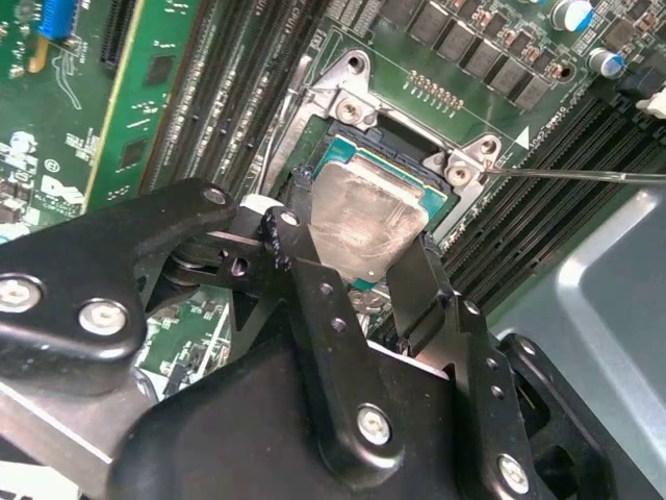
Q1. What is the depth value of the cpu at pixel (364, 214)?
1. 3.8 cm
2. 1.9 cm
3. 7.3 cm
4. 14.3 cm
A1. 4

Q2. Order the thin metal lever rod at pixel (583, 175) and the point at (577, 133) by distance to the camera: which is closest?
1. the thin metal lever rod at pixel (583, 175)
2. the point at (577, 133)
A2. 1

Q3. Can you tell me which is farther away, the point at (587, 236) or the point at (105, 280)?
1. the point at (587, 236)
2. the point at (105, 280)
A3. 1

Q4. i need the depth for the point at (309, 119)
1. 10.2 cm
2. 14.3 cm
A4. 2

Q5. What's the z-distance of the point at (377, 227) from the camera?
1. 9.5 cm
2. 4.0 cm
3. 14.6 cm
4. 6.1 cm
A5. 3

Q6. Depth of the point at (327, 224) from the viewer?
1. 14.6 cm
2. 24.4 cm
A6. 1

